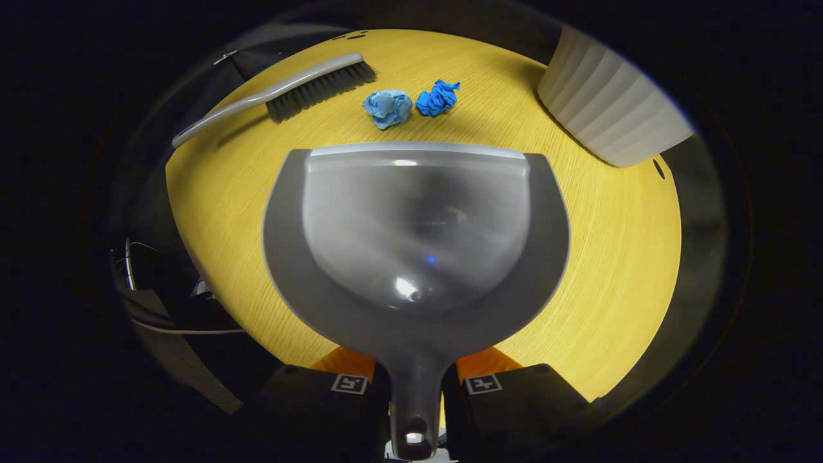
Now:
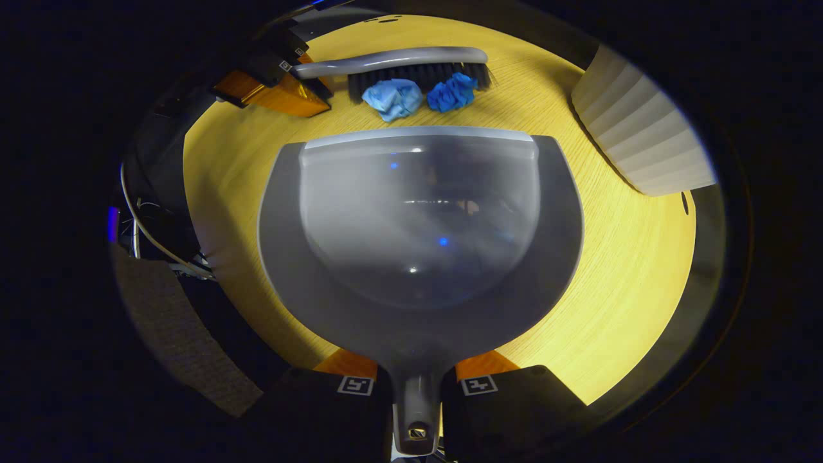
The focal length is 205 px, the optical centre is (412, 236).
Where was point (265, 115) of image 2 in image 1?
[253, 134]
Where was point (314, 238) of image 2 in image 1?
[332, 246]
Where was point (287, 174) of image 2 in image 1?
[295, 186]
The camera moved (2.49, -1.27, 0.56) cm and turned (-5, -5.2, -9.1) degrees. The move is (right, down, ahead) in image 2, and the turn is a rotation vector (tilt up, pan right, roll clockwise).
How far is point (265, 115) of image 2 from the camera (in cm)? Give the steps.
Match in image 1: (253, 134)
Lens distortion: too large to triangulate
Depth by eye ≈ 14.3 cm
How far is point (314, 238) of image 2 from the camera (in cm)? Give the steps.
Match in image 1: (332, 246)
Lens distortion: too large to triangulate
Depth by eye ≈ 12.6 cm
